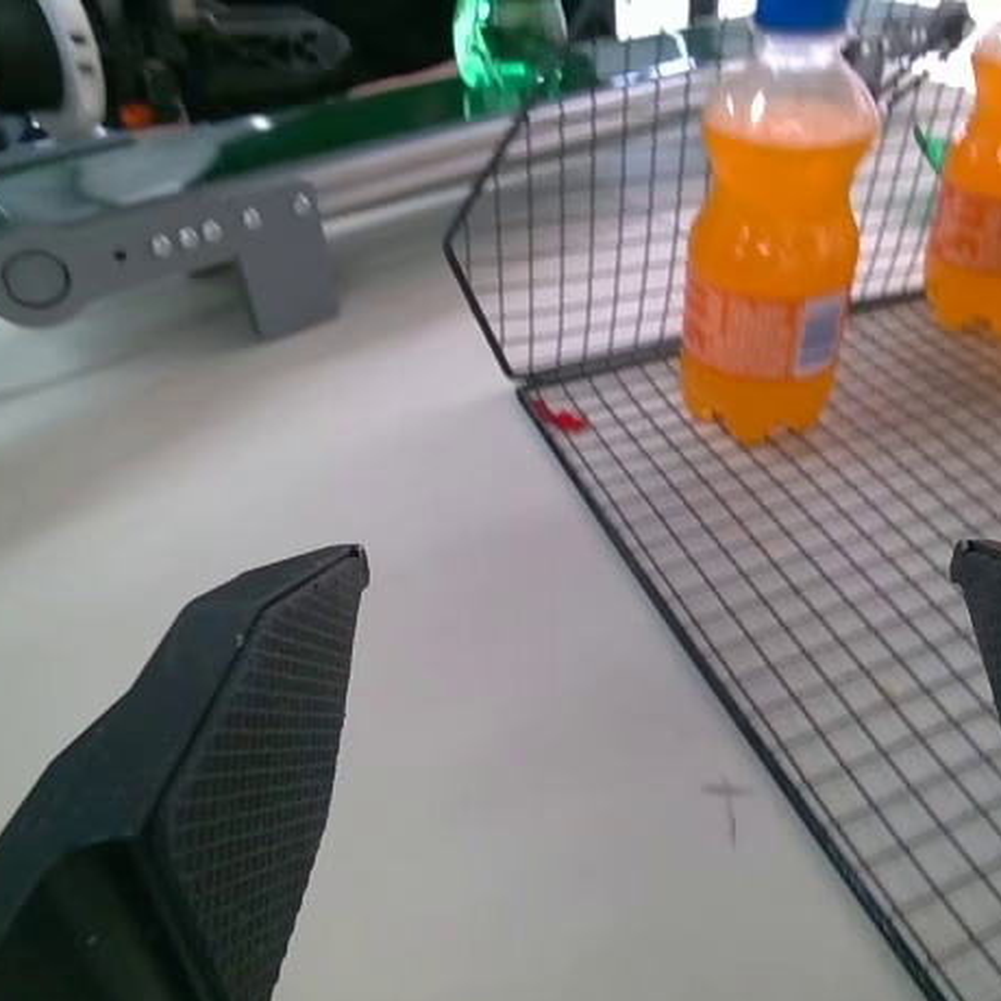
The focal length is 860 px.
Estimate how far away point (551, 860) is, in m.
0.213
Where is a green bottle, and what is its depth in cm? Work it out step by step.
Position in the image: (505, 42)
Edges: (455, 50), (562, 50)
Apparent size = 562 - 455 = 107 px
Physical size ≈ 6.3 cm
Depth = focal length * physical size / apparent size = 860 * 6.3 / 107 = 50.6 cm
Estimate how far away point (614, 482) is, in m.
0.329
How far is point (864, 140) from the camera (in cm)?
28.1
